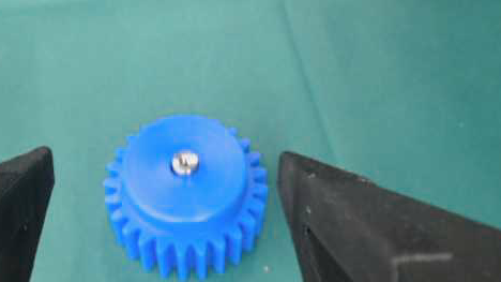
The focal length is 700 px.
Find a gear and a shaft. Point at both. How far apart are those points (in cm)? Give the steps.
Gear: pixel (185, 193), depth ≈ 31.5 cm
Shaft: pixel (185, 162), depth ≈ 32.1 cm
Gap across the image ≈ 1.4 cm
Depth gap = 32.1 − 31.5 = 0.6 cm
Distance = √(gap across the image² + depth gap²) = √(1.4² + 0.6²) = 1.5 cm
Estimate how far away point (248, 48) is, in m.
0.42
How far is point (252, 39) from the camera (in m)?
0.42
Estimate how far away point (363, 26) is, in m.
0.42
